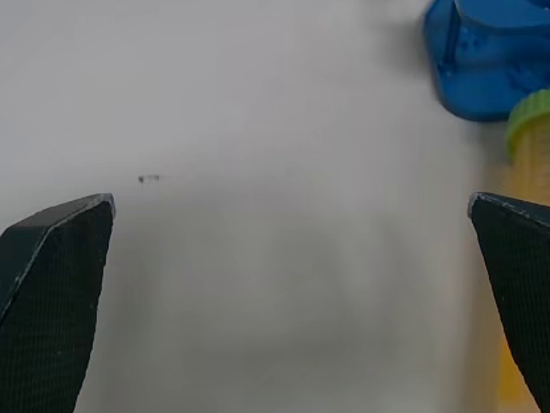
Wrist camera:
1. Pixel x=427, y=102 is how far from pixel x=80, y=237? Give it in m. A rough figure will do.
approx 0.16 meters
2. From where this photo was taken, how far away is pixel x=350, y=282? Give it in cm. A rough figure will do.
Estimated at 16 centimeters.
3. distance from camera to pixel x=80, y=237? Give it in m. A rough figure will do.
0.08 meters, roughly.
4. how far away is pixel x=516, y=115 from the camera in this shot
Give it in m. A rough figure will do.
0.17 meters, roughly.
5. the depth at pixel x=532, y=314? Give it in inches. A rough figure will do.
Pixel x=532, y=314 sits about 3 inches away.
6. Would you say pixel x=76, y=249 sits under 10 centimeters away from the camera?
Yes
